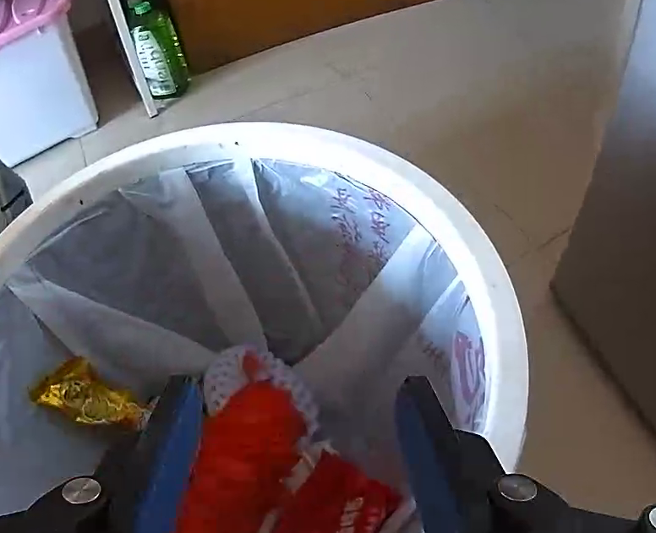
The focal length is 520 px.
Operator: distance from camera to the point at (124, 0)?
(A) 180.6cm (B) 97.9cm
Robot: B
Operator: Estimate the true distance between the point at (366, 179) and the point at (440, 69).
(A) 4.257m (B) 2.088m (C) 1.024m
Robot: C
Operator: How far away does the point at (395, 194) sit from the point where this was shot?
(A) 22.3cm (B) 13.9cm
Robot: A
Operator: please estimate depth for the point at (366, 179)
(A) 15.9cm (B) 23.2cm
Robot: B
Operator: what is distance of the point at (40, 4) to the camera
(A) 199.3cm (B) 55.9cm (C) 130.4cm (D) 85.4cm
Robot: D
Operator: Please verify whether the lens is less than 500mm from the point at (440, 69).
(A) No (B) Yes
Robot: A
